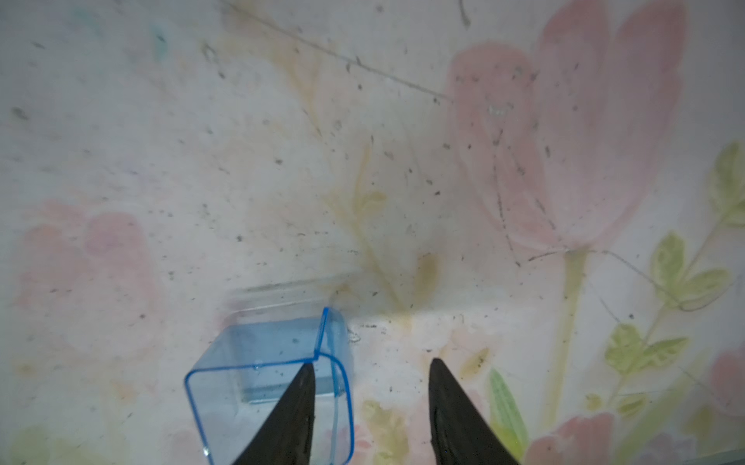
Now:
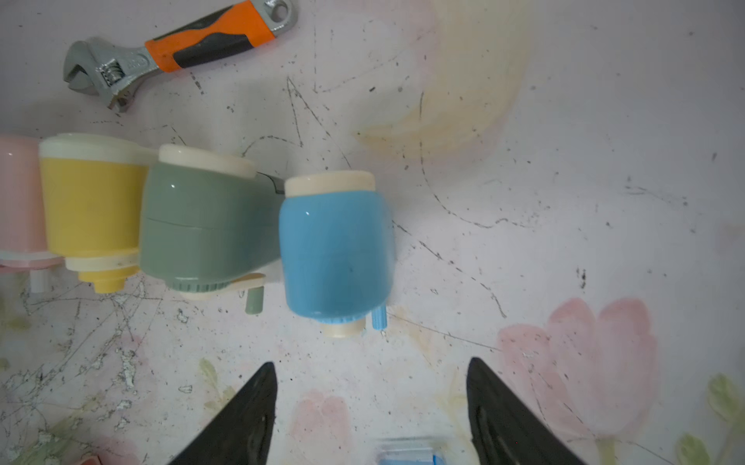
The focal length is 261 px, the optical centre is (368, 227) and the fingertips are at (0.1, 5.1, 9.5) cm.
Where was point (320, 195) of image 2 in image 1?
out of view
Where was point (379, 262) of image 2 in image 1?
out of view
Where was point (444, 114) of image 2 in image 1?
out of view
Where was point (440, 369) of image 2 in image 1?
[339, 143]
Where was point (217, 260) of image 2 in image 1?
out of view
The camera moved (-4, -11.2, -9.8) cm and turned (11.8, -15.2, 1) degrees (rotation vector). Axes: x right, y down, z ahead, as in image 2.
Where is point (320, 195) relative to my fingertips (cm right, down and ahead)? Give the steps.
In image 1: out of view, so can't triangulate
Depth ≈ 12.1 cm
Right of the camera = (x − centre x) × depth ÷ focal length = (320 − 368) × 12.1 ÷ 261 = -2.2 cm
Down from the camera = (y − centre y) × depth ÷ focal length = (195 − 227) × 12.1 ÷ 261 = -1.5 cm
From the fingertips = (right, down, depth) − fingertips = (-2.2, -1.5, 12.1) − (0.1, 5.1, 9.5) = (-2.3, -6.6, 2.6) cm
Is that point where the fingertips would close? no
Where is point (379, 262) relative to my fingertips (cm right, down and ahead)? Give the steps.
In image 1: out of view, so can't triangulate
Depth ≈ 12.9 cm
Right of the camera = (x − centre x) × depth ÷ focal length = (379 − 368) × 12.9 ÷ 261 = 0.5 cm
Down from the camera = (y − centre y) × depth ÷ focal length = (262 − 227) × 12.9 ÷ 261 = 1.7 cm
From the fingertips = (right, down, depth) − fingertips = (0.5, 1.7, 12.9) − (0.1, 5.1, 9.5) = (0.4, -3.4, 3.4) cm
Is that point where the fingertips would close? no
